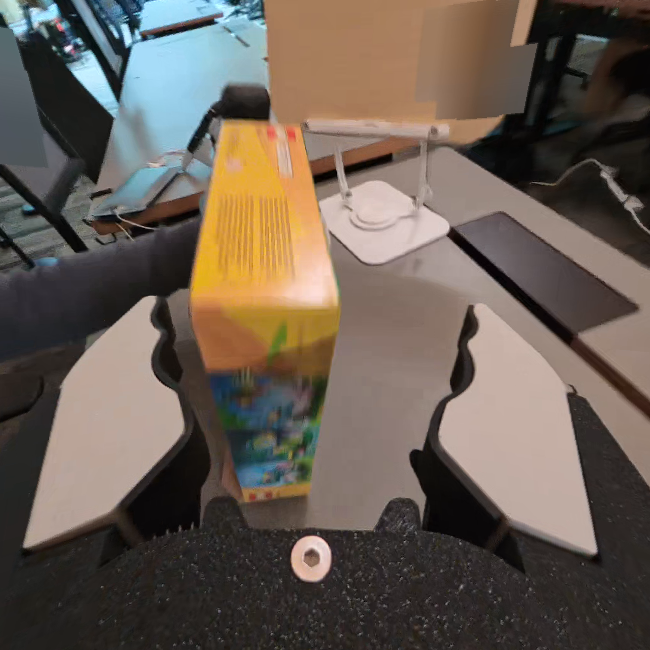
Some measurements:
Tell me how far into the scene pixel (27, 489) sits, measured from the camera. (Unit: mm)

61 millimeters

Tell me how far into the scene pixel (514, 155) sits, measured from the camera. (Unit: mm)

2000 millimeters

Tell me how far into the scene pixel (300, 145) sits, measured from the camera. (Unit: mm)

226 millimeters

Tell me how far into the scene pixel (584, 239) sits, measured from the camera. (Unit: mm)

518 millimeters

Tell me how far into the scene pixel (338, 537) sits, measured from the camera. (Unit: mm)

52 millimeters

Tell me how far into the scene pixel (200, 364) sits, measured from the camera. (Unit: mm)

450 millimeters

